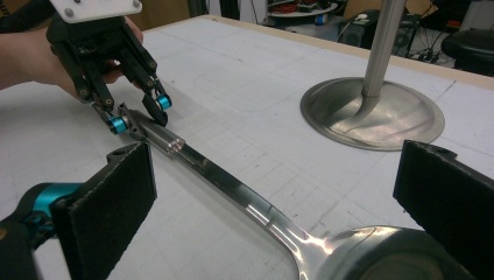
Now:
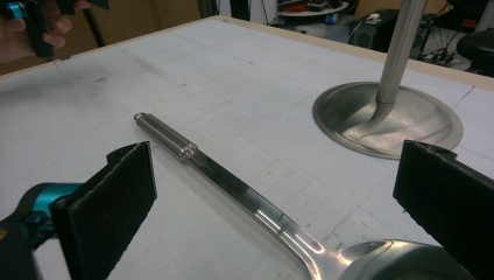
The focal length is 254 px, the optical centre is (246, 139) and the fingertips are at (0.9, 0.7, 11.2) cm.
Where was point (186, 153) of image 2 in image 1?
[173, 148]
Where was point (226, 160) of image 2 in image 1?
[214, 154]
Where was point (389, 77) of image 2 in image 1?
[374, 71]
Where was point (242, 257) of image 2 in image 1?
[230, 248]
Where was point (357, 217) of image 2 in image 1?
[343, 206]
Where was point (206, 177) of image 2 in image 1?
[195, 172]
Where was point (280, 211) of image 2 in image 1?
[268, 203]
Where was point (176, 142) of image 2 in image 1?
[164, 138]
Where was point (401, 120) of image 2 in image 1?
[386, 113]
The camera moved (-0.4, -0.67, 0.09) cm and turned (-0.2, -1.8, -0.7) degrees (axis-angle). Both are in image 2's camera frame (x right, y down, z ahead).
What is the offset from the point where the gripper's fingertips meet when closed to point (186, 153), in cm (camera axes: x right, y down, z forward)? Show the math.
Same point in image 1: (173, 148)
Lens distortion: small
With the camera's turn undone = (173, 148) rotated by (0.2, 1.8, 0.7) degrees = (181, 146)
Parallax in y = 146 - 153 = -7 px, too small to triangulate
Estimated depth ≈ 23.4 cm
Right of the camera = (x - centre x) × depth / focal length = (186 - 246) × 23.4 / 254 = -5.5 cm
Down from the camera = (y - centre y) × depth / focal length = (153 - 139) × 23.4 / 254 = 1.3 cm
From the fingertips = (right, down, depth) - fingertips = (-5.5, 1.3, 23.4) - (0.9, 0.7, 11.2) = (-6.4, 0.6, 12.2) cm
Between the fingers? no
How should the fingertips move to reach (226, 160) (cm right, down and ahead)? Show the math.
Same point in image 1: (214, 154)
Lens distortion: small
With the camera's turn undone = (214, 154) rotated by (0.2, 1.8, 0.7) degrees = (222, 153)
Parallax in y = 153 - 160 = -7 px, too small to triangulate
Estimated depth ≈ 24.4 cm
Right of the camera = (x - centre x) × depth / focal length = (226 - 246) × 24.4 / 254 = -1.9 cm
Down from the camera = (y - centre y) × depth / focal length = (160 - 139) × 24.4 / 254 = 2.0 cm
From the fingertips = (right, down, depth) - fingertips = (-1.9, 2.0, 24.4) - (0.9, 0.7, 11.2) = (-2.8, 1.3, 13.2) cm
Between the fingers? no
